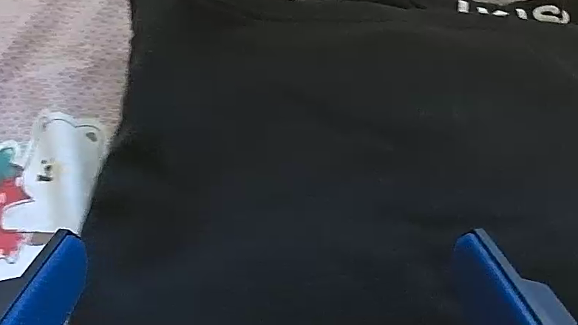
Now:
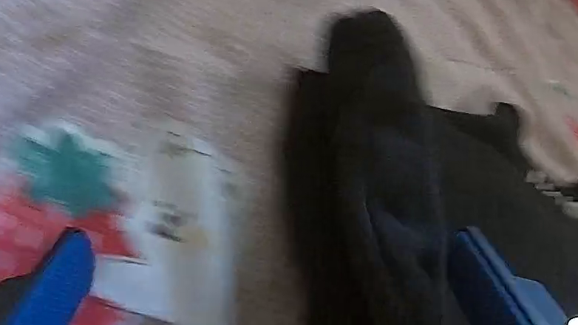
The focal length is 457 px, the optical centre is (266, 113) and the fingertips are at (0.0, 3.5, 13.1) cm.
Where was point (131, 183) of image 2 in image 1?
[25, 157]
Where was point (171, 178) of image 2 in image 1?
[45, 143]
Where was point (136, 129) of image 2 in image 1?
[23, 126]
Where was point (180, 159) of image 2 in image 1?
[47, 129]
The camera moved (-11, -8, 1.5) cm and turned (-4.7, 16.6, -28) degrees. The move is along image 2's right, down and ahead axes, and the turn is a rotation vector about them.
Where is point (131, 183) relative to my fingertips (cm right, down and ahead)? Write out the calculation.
In image 1: (25, 157)
Lens distortion: too large to triangulate
Estimated depth ≈ 13.1 cm
Right of the camera ≈ -4.0 cm
Down from the camera ≈ 2.1 cm
Offset = (right, down, depth) − fingertips = (-4.0, 2.1, 13.1) − (0.0, 3.5, 13.1) = (-4.0, -1.4, 0.0) cm
Between the fingers? maybe
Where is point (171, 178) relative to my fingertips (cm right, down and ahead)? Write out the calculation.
In image 1: (45, 143)
Lens distortion: too large to triangulate
Estimated depth ≈ 13.8 cm
Right of the camera = (x − centre x) × depth ÷ focal length = (171 − 266) × 13.8 ÷ 457 = -2.9 cm
Down from the camera = (y − centre y) × depth ÷ focal length = (178 − 113) × 13.8 ÷ 457 = 2.0 cm
Offset = (right, down, depth) − fingertips = (-2.9, 2.0, 13.8) − (0.0, 3.5, 13.1) = (-2.9, -1.5, 0.7) cm
Between the fingers? maybe
